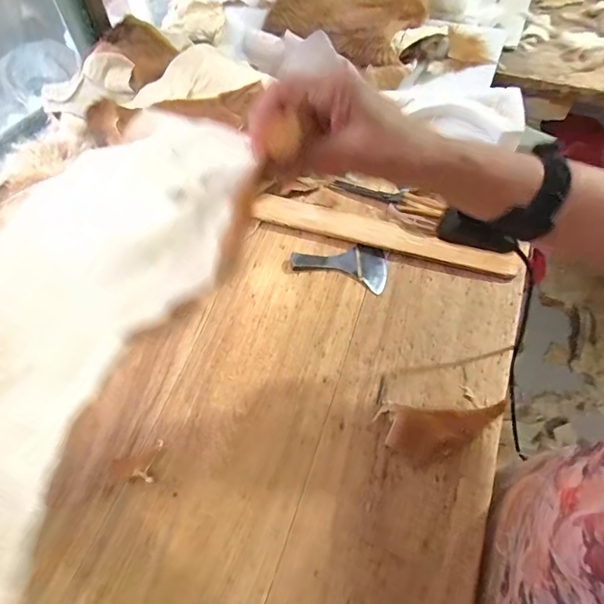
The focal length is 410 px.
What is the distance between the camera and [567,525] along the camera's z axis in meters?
0.239

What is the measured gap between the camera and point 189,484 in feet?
1.343

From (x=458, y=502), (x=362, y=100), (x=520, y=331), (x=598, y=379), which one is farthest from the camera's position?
(x=598, y=379)

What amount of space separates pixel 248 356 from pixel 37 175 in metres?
0.465

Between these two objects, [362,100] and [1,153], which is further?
[1,153]

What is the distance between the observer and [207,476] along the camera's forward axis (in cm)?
41.5

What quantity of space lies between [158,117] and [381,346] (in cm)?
34.4

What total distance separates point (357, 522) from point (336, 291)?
10.74 inches

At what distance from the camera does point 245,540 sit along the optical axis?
38.1 cm

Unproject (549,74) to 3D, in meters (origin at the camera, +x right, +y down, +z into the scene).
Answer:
(0.449, -0.413, 0.749)

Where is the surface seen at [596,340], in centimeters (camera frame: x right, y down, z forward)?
(99.2, 12.9, 138.8)

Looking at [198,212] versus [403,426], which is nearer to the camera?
[198,212]

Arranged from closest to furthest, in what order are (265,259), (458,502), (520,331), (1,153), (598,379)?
(458,502) < (520,331) < (265,259) < (1,153) < (598,379)

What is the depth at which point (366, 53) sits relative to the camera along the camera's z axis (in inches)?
27.87

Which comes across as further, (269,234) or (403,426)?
(269,234)

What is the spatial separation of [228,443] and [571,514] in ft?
1.002

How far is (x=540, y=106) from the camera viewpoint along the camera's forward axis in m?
0.796

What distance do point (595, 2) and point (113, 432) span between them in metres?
1.272

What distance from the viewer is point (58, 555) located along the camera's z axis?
14.69 inches

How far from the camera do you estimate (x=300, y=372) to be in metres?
0.477

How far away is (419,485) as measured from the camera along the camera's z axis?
0.406 m

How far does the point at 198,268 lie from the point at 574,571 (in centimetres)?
27.1

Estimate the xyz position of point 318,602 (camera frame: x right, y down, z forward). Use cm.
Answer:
(1.4, 25.9, 35.5)
